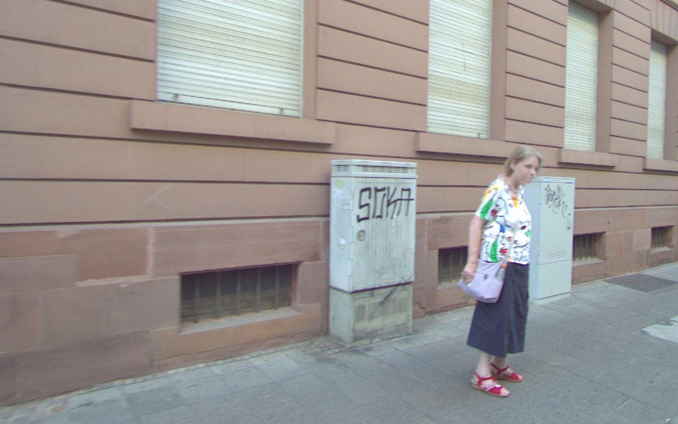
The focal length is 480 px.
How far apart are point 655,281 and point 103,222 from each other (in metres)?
7.34

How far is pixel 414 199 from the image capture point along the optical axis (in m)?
4.92

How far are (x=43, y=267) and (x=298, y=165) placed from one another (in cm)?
193

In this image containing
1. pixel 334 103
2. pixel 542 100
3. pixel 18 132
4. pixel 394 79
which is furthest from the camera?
pixel 542 100

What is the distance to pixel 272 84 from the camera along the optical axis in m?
4.19

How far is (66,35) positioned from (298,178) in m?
1.89

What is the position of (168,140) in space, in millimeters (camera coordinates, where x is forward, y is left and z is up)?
(3509, 1221, 498)

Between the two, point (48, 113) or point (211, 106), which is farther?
point (211, 106)

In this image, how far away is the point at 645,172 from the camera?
313 inches

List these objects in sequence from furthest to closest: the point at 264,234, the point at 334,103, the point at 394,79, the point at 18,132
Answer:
1. the point at 394,79
2. the point at 334,103
3. the point at 264,234
4. the point at 18,132

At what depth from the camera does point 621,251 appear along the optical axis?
749 cm

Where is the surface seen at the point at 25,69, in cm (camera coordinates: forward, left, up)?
(300, 191, 83)

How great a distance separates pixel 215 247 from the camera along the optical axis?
3.69m

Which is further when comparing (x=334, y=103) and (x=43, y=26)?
(x=334, y=103)

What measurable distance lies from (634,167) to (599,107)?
4.01ft

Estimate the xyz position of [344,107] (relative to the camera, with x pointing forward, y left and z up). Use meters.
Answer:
(4.34, -0.05, 0.91)

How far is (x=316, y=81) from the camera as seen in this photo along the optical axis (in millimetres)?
4200

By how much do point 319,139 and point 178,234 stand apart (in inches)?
55.3

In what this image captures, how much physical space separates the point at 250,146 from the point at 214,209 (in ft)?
1.83

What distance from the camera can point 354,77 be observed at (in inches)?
173

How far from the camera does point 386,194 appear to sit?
4162 mm

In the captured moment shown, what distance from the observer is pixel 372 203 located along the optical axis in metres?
4.04

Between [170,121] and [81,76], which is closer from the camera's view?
[81,76]
